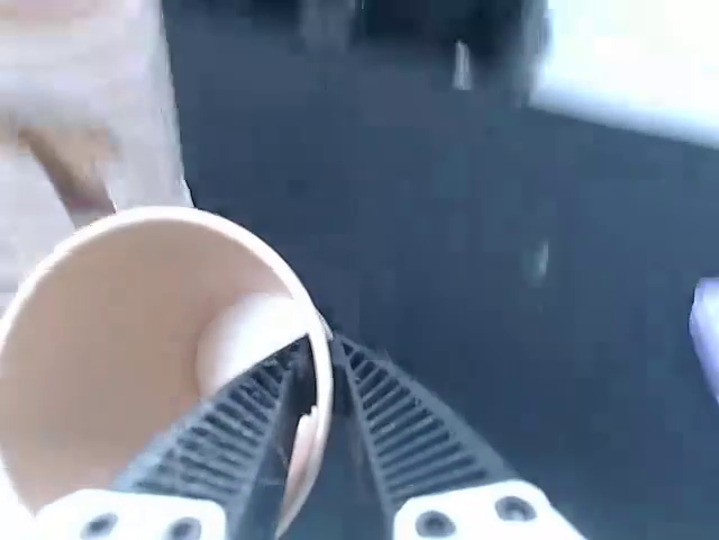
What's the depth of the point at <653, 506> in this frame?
about 297 mm
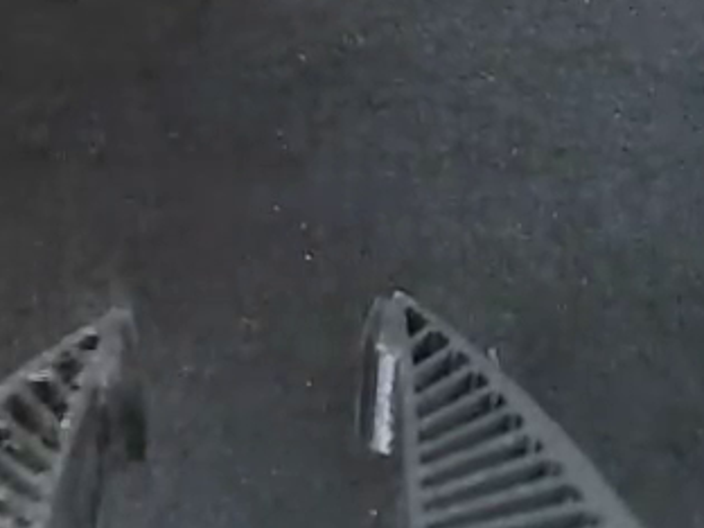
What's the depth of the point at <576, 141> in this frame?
about 217 mm
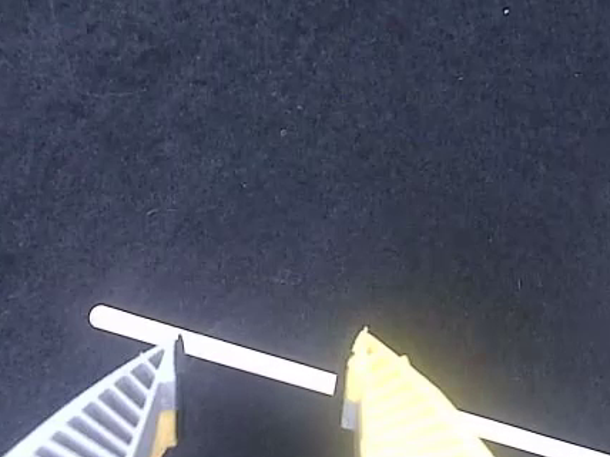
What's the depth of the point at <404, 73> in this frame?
about 196 mm
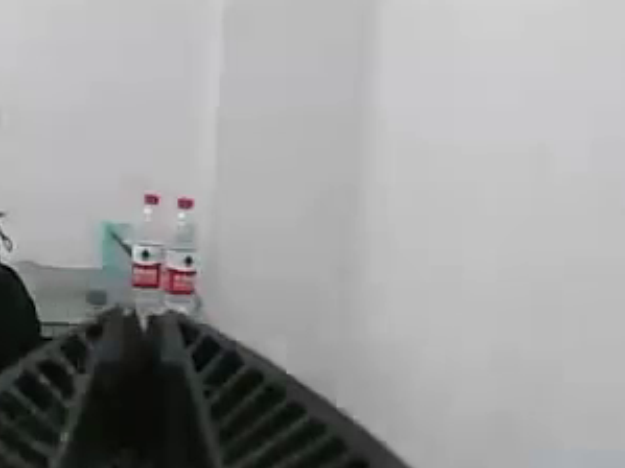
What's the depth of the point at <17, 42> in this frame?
about 1752 mm
